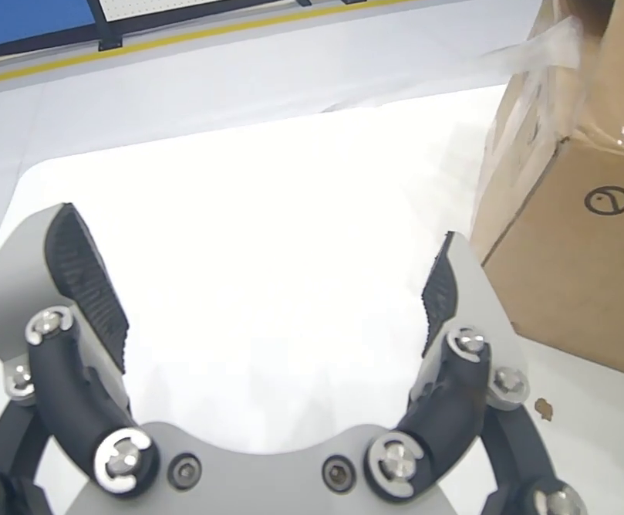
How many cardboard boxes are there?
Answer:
There is one cardboard box.
Compare the spot at [603, 343] with the spot at [39, 5]: which one is closer to the camera? Format: JSON
Answer:
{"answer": "spot at [603, 343]"}
Work out how far the crumb at [543, 405] is from the camera's viewpoint. In centimeters, please. Roughly is fine. Format: JSON
Answer:
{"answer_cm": 27}
what is distance of the spot at [99, 195] to the camera
In centimeters, please. Roughly is fine. Format: JSON
Answer:
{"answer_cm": 36}
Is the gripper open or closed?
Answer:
open
Which sits closer to the camera, the spot at [500, 45] or the spot at [109, 376], in this frame? Format: JSON
Answer:
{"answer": "spot at [109, 376]"}
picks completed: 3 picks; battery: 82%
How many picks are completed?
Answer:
3 picks
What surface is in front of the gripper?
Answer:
a plain white tabletop
